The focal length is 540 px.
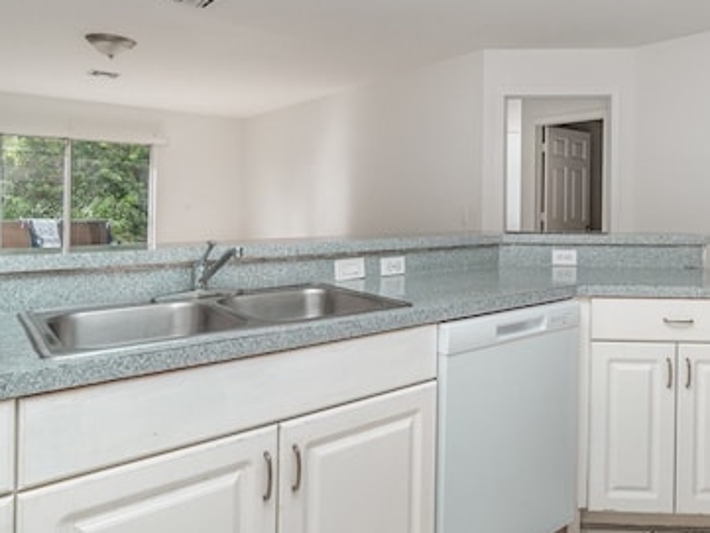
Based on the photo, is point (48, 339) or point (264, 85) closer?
point (48, 339)

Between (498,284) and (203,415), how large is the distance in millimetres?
1030

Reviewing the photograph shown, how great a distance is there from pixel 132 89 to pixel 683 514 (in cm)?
584

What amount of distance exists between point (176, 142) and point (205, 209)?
934 mm

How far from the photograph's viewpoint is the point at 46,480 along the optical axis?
42.1 inches

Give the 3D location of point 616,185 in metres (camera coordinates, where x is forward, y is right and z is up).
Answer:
(3.71, 1.96, 0.60)

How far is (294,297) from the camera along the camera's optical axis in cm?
180

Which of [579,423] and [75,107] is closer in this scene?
[579,423]

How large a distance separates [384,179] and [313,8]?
6.87 feet

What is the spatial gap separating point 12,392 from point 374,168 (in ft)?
14.3

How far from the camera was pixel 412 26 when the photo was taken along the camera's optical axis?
3367 mm

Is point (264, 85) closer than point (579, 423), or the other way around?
point (579, 423)

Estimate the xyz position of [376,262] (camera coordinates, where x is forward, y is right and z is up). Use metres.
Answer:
(2.04, 0.10, 0.02)

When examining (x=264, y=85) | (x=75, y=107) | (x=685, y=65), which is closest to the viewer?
(x=685, y=65)

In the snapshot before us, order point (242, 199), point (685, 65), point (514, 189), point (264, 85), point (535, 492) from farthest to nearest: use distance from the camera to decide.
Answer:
point (242, 199)
point (264, 85)
point (514, 189)
point (685, 65)
point (535, 492)

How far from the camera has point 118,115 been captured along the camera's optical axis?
6.76 meters

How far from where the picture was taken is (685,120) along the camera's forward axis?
329 cm

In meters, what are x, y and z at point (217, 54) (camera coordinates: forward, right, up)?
(4.25, -1.02, 1.66)

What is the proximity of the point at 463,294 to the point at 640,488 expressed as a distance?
95cm

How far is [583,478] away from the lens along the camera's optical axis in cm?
181

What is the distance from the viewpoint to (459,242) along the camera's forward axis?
2.22 metres

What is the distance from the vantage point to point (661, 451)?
1.74 m

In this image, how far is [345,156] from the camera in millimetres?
5577
